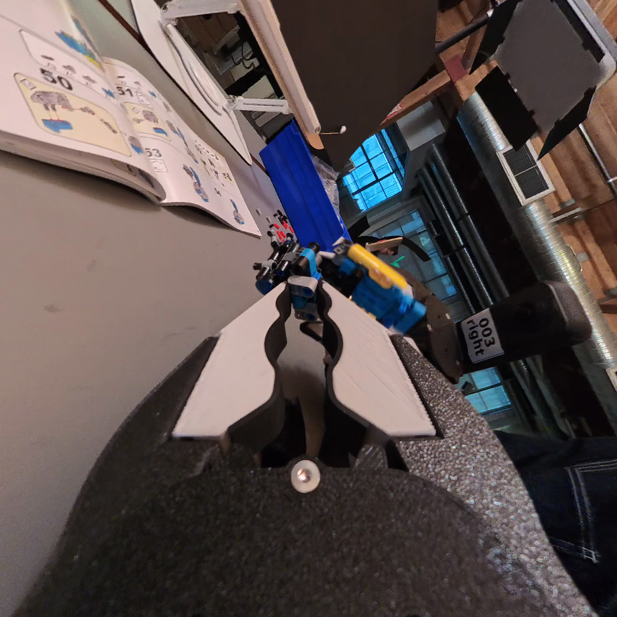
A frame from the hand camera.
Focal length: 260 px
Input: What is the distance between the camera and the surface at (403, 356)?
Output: 0.086 meters
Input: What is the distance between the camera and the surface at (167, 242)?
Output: 0.193 meters
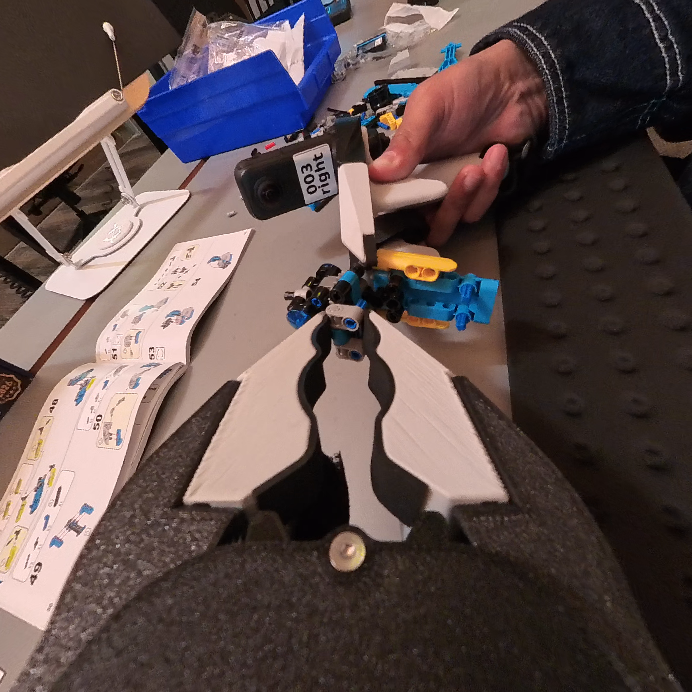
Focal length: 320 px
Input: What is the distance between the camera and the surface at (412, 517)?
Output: 0.073 meters
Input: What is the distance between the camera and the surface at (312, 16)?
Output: 0.518 meters
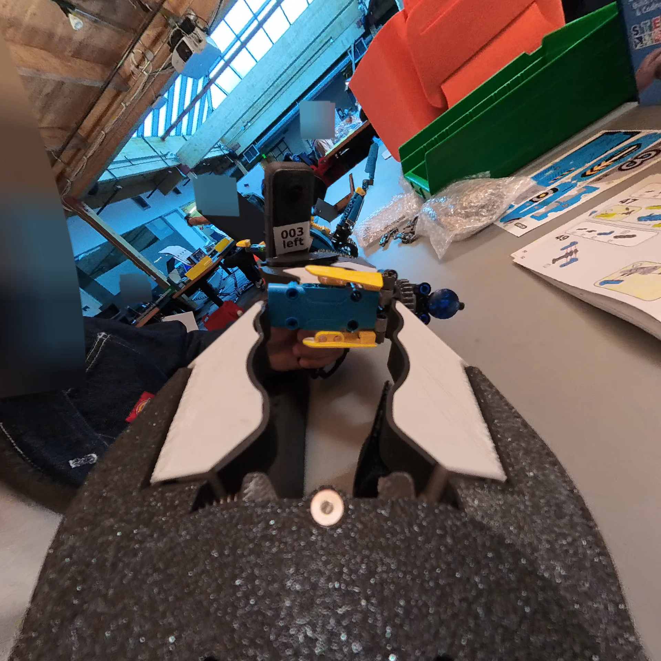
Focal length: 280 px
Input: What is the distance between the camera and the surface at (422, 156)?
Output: 0.570 meters
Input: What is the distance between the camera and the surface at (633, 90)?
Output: 0.363 meters
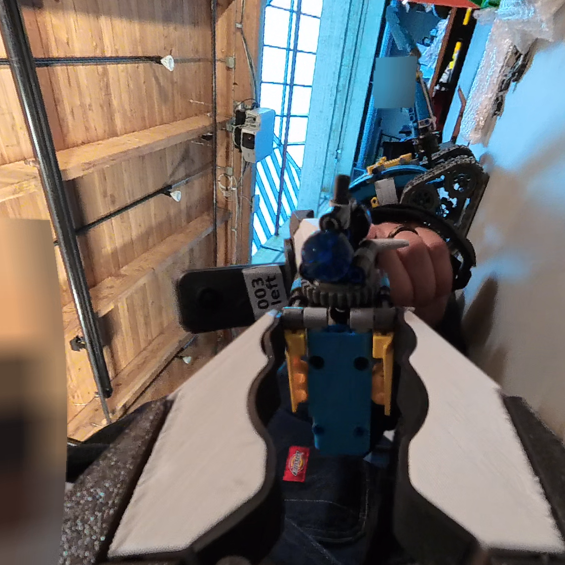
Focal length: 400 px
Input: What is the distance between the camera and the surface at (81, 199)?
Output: 4.005 meters
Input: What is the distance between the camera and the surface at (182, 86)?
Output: 5.100 meters
